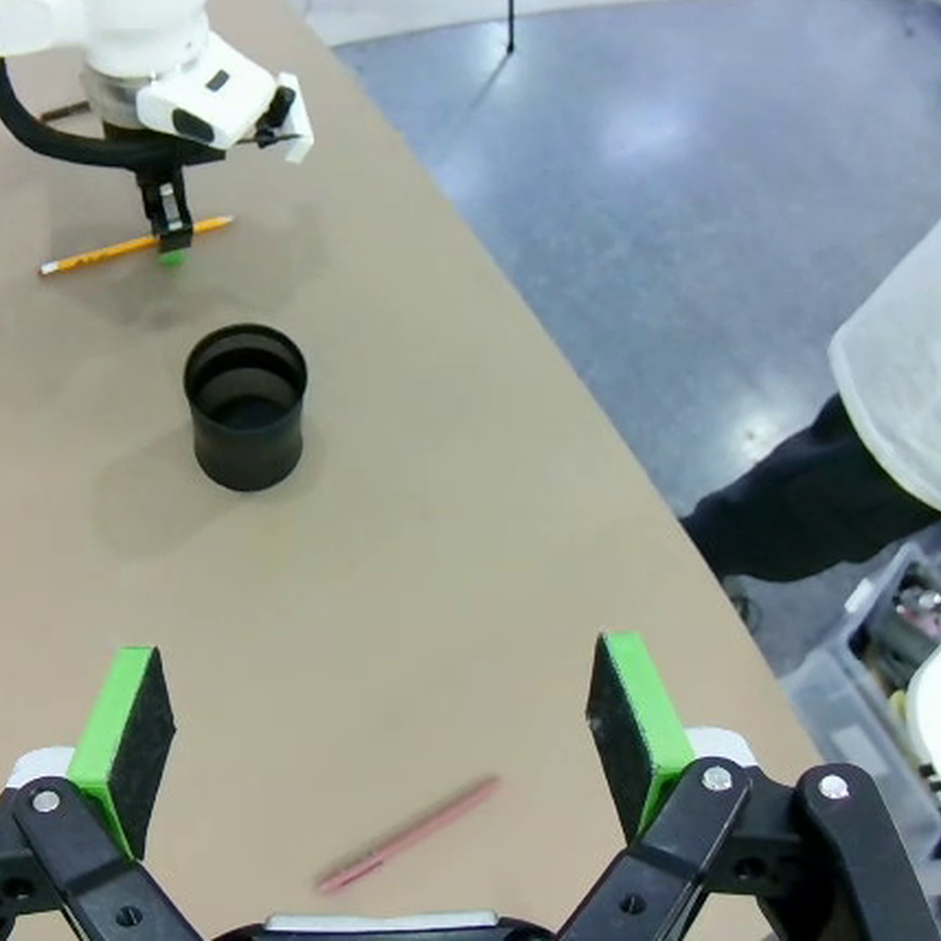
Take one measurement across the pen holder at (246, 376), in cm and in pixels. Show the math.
True span ≈ 12.0 cm
Edge pixels: (245, 325), (245, 490)
Span in the image = 490 − 325 = 165 px
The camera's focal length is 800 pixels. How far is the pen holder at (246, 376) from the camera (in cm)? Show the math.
Depth = focal length × true span ÷ span in the image = 800 × 12.0 ÷ 165 = 58.2 cm
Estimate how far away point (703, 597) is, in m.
0.577
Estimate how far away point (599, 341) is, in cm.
188.2
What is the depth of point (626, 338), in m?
1.895
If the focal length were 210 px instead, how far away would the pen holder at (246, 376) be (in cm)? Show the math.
Depth = focal length × true span ÷ span in the image = 210 × 12.0 ÷ 165 = 15.3 cm
